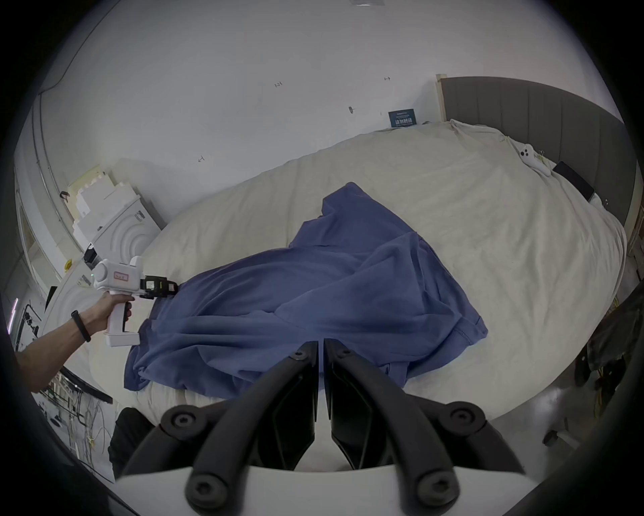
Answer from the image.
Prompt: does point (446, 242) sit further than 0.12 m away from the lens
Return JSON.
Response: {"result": true}

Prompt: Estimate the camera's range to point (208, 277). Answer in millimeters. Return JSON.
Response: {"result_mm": 361}

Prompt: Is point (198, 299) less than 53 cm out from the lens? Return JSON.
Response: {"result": true}

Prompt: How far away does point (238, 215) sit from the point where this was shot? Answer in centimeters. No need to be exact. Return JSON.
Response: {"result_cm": 58}

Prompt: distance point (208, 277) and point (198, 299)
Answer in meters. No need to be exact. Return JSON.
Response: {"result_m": 0.06}

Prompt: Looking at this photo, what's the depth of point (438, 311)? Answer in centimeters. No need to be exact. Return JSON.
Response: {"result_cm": 18}

